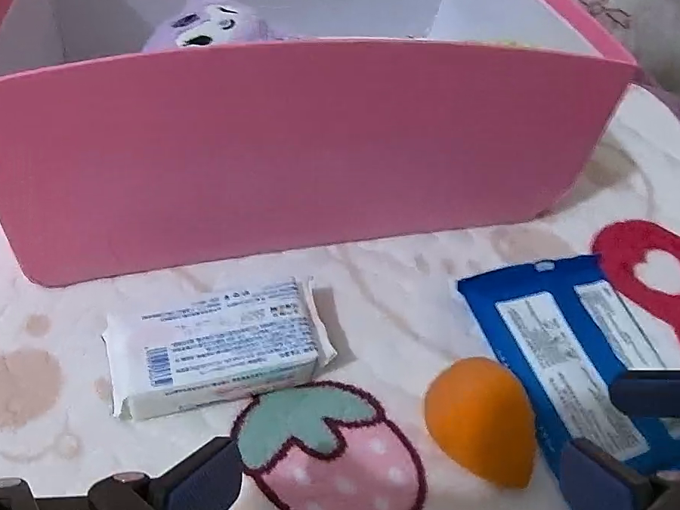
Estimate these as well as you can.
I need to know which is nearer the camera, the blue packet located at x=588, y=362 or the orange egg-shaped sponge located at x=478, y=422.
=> the orange egg-shaped sponge
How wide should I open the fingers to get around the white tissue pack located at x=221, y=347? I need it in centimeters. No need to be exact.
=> 4 cm
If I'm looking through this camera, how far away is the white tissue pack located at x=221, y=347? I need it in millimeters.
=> 204 mm
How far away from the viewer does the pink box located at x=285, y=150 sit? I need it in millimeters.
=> 209 mm
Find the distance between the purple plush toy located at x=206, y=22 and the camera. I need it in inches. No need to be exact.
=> 9 in
